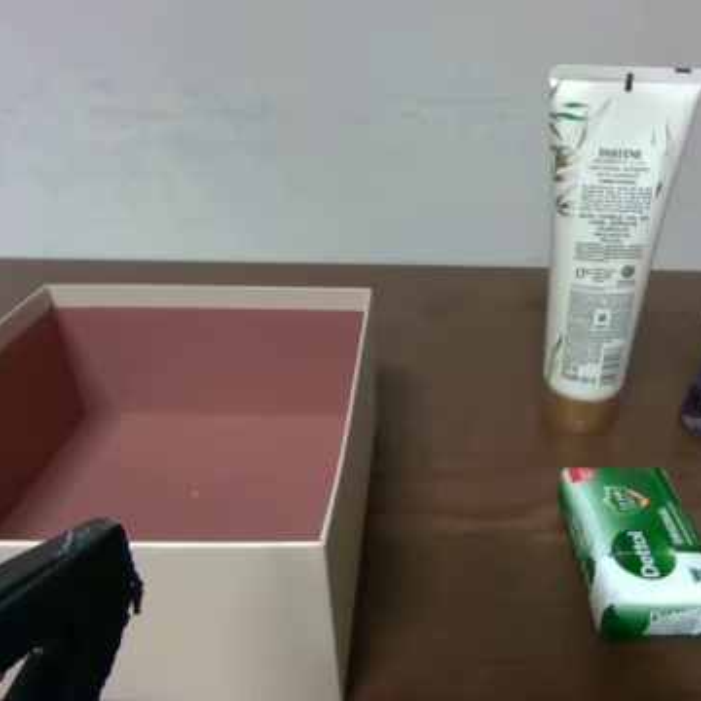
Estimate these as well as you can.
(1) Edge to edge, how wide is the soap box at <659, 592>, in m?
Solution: ~0.055 metres.
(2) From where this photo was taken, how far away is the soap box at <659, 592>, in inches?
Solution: ~10.3 inches.
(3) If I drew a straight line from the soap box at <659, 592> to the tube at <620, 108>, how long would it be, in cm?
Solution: ~22.9 centimetres.
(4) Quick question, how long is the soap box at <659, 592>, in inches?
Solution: ~3.3 inches.
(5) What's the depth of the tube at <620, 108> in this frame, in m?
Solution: ~0.315 metres.
